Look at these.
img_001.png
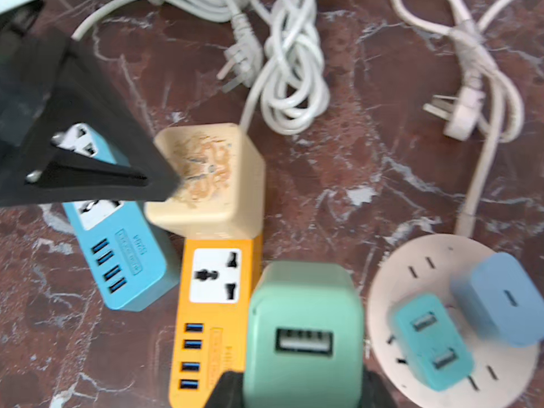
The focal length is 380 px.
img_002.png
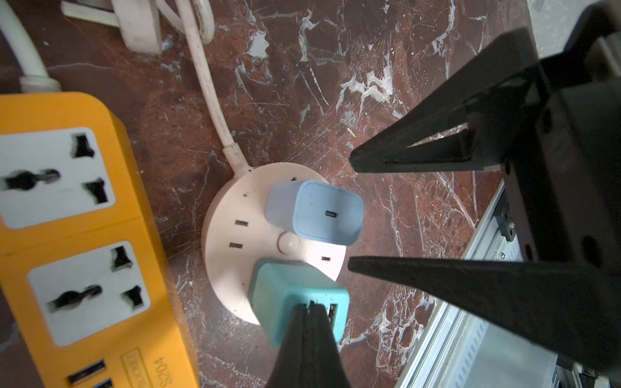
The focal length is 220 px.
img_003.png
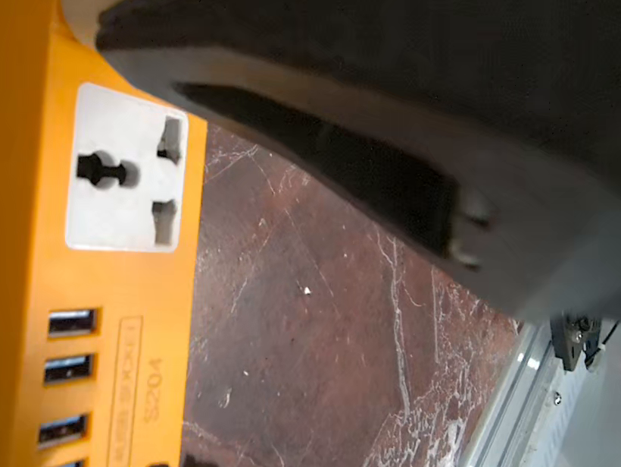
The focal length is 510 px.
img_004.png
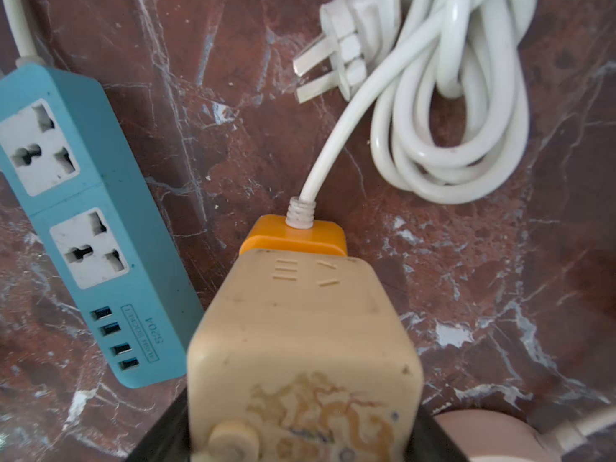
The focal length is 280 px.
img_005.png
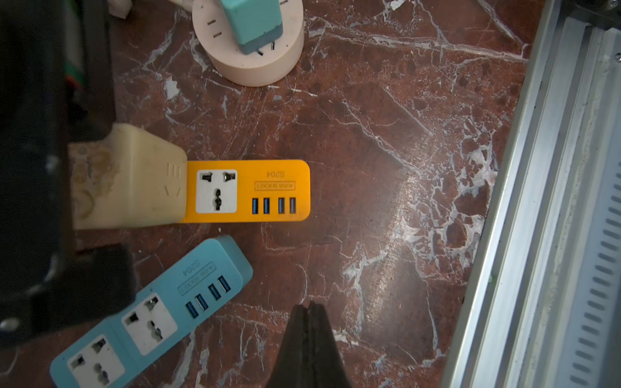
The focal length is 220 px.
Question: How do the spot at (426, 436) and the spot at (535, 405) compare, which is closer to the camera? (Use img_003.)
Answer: I'd say the spot at (426, 436).

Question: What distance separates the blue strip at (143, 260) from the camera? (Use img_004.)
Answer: It's 0.139 m away.

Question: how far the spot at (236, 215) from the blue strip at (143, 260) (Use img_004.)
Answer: They're about 0.053 m apart.

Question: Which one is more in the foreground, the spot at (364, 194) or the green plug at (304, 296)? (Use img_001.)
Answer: the green plug at (304, 296)

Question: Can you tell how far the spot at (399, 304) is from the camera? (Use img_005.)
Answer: Roughly 0.205 m.

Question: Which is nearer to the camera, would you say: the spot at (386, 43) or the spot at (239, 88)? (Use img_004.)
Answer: Pretty sure it's the spot at (386, 43).

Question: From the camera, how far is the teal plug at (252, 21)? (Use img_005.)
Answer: The depth is 0.163 m.

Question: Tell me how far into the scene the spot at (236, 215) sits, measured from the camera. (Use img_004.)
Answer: I'd estimate 0.159 m.

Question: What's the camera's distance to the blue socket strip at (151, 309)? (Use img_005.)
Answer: Roughly 0.173 m.

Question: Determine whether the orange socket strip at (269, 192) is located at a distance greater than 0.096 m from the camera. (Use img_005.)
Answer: Yes

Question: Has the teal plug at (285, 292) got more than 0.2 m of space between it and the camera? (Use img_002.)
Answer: No

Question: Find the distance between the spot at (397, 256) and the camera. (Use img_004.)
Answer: Close to 0.159 m.

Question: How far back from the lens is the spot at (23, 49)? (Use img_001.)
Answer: Looks like 0.150 m.

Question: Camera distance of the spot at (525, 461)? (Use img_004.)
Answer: Roughly 0.150 m.

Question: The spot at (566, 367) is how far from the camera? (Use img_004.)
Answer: Around 0.167 m.

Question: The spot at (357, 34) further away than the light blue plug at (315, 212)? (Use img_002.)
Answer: Yes

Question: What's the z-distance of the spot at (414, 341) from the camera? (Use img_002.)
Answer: I'd say 0.259 m.

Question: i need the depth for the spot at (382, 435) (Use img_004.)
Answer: Close to 0.065 m.

